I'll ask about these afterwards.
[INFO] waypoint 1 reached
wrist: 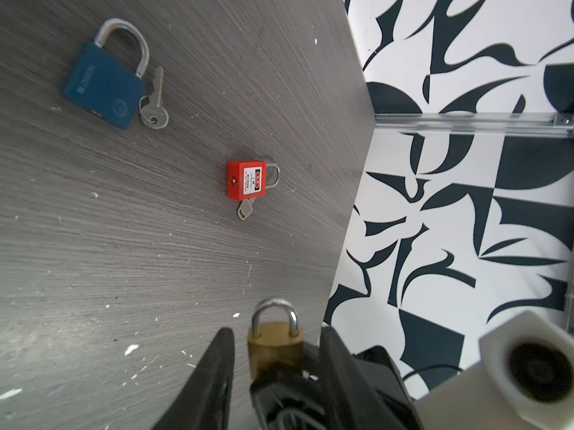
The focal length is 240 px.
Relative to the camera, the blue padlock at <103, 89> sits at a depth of 14 cm.
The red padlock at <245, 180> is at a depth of 26 cm.
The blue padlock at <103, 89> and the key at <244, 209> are 18 cm apart.
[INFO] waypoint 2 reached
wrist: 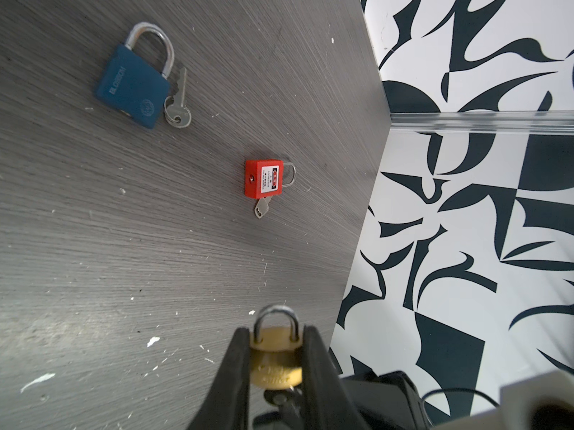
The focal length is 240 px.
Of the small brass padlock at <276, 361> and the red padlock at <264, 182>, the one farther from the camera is the red padlock.
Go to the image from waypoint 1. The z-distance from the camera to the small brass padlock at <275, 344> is 9 cm.
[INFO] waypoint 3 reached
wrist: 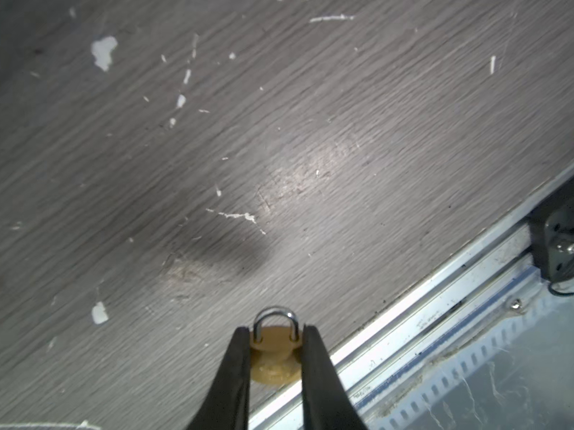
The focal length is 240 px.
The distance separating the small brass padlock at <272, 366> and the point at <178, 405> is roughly 11 cm.
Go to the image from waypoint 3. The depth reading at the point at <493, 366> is 24 cm.
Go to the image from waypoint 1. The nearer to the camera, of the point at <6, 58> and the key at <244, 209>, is the point at <6, 58>.
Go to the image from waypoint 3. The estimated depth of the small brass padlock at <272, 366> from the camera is 8 cm.
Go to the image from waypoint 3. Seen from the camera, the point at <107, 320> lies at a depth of 11 cm.
